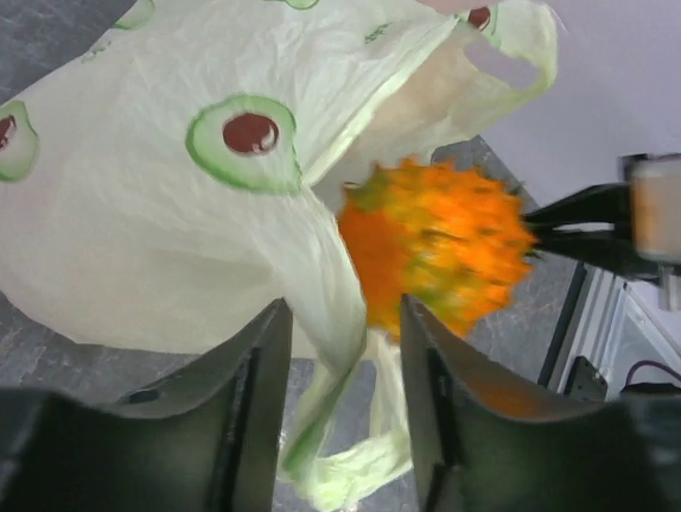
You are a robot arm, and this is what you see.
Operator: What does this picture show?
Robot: A robot gripper holds open a pale bag printed with avocado halves while another black gripper on the right holds a spiky orange fruit-like object at its opening.
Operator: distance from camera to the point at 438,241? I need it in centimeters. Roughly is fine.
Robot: approx. 21 cm
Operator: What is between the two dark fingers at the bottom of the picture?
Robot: Part of the pale printed bag
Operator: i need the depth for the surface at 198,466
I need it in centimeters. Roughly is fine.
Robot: approx. 7 cm
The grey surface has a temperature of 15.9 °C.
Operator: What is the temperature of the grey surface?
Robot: 15.9 °C
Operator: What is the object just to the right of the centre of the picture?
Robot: It is a bumpy, spiky orange fruit-like object with greenish patches.
